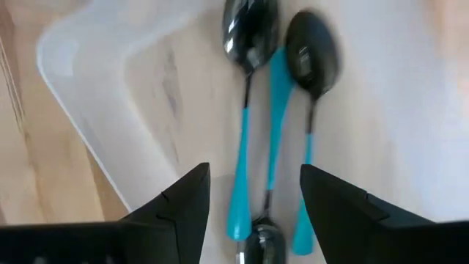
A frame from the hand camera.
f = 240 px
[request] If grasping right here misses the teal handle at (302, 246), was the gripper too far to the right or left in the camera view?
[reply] Left.
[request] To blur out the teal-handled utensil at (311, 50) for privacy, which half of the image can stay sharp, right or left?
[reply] Left.
